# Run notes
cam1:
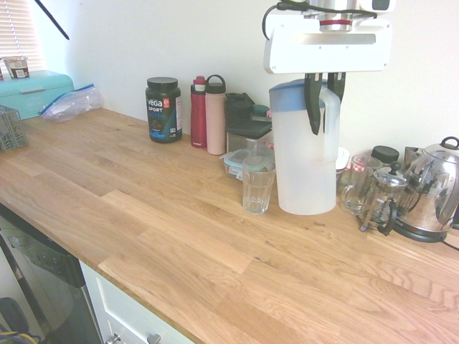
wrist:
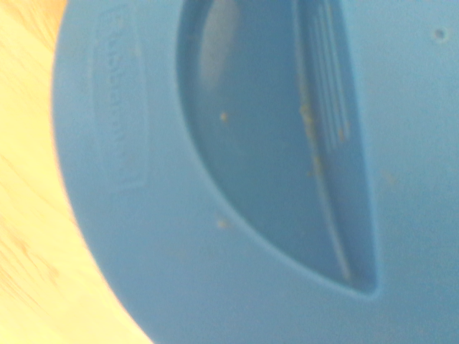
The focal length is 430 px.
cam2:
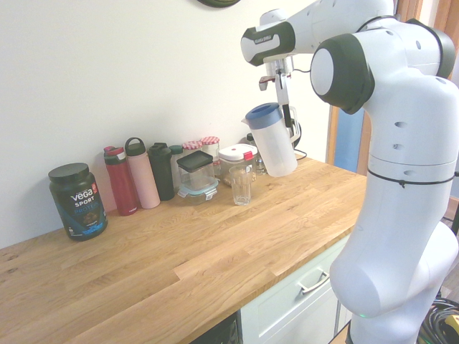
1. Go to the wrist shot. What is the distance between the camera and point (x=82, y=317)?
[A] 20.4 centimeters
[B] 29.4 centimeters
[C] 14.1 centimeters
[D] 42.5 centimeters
D
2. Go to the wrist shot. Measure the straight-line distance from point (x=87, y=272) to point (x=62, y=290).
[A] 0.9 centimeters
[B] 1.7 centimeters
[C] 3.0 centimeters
C
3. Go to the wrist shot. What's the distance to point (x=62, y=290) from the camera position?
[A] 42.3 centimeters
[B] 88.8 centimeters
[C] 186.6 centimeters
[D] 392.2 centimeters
A
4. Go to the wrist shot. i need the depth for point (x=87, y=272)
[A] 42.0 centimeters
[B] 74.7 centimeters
A
